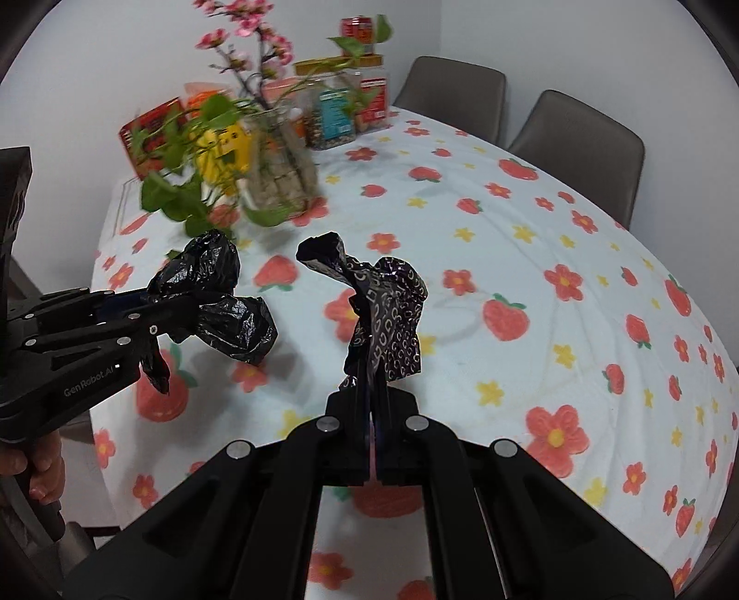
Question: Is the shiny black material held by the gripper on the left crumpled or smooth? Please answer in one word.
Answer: Crumpled

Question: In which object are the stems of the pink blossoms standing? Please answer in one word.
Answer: Vase

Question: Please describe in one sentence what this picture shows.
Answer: Two black grippers hold crumpled dark pieces of thin material over a table with a strawberry and flower patterned cloth, with a vase of plants, several containers and two chairs in the background.

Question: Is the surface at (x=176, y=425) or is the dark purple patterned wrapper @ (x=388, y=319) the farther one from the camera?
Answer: surface at (x=176, y=425)

